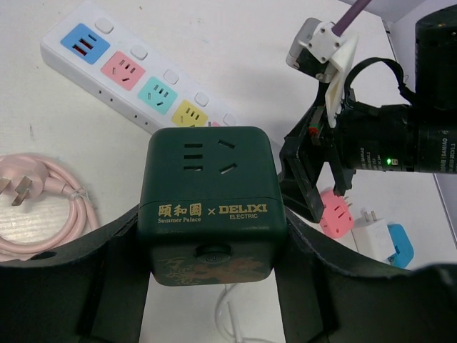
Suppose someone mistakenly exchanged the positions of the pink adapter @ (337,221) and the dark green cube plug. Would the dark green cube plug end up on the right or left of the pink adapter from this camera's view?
right
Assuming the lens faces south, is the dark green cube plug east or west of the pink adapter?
east
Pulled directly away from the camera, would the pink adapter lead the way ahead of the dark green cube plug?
yes
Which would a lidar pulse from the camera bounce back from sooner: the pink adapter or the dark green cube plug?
the dark green cube plug
